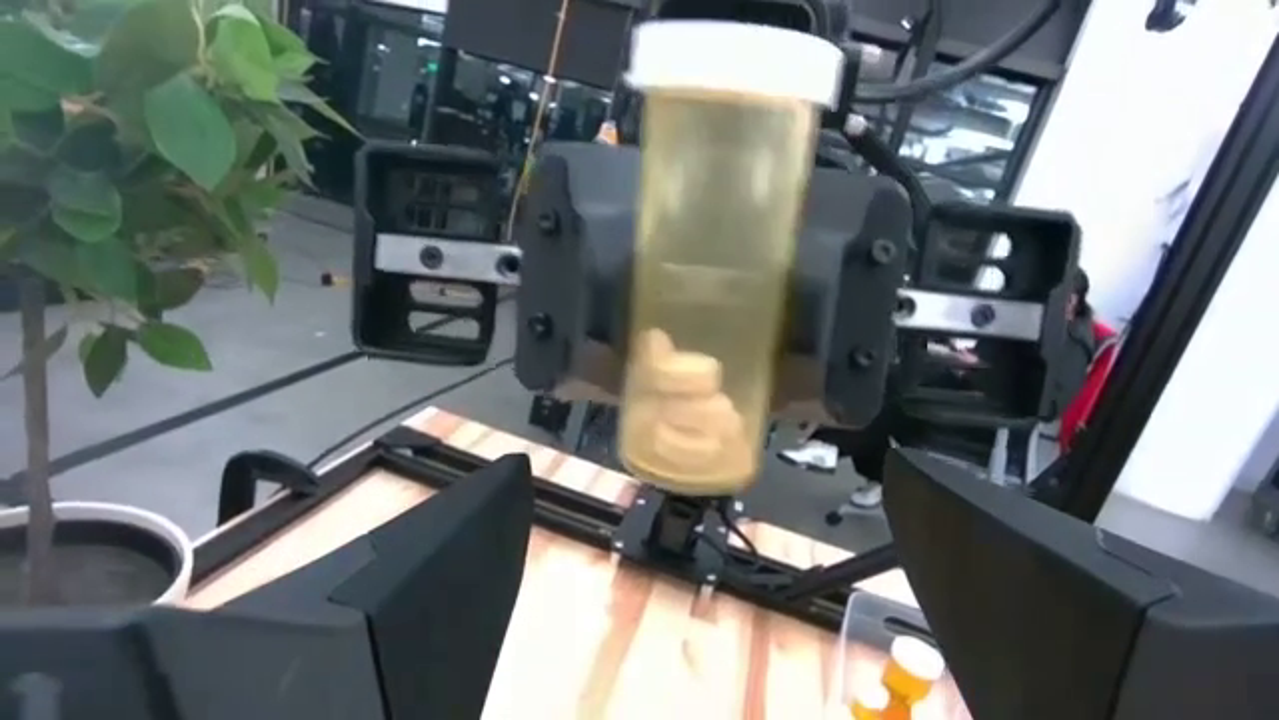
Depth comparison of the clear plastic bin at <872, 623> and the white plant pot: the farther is the clear plastic bin.
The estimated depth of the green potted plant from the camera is 23.5 centimetres.
